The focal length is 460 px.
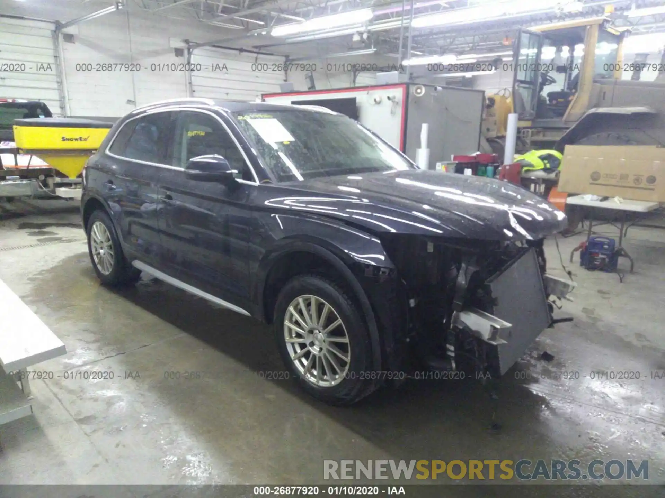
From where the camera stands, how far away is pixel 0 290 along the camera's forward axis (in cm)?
280

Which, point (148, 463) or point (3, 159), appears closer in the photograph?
point (148, 463)

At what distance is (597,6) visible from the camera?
10.2 metres

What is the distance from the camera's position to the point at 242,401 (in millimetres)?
2559

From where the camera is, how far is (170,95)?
44.2 feet

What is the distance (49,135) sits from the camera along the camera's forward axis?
22.7 feet

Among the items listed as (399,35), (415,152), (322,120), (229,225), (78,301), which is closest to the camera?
(229,225)

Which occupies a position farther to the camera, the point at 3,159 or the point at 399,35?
the point at 399,35

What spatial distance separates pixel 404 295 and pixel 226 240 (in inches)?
46.3

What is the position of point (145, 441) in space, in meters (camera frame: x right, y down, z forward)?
(-0.91, 0.94, 2.23)

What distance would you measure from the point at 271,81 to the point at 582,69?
36.4 ft

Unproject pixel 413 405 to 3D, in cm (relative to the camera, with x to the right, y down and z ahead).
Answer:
(45, 87, 254)

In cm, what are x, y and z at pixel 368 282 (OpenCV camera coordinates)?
(17, 16, 214)

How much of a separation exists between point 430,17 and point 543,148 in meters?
3.68

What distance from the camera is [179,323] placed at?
11.7ft

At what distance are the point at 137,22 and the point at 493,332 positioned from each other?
45.3 feet

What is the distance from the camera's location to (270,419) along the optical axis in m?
2.40

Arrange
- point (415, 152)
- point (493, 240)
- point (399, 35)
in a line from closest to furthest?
1. point (493, 240)
2. point (415, 152)
3. point (399, 35)

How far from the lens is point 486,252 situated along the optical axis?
7.35 ft

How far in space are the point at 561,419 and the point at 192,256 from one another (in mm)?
2396

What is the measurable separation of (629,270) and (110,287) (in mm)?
5376

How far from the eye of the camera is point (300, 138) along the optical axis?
294cm

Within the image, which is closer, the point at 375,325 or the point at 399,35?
the point at 375,325
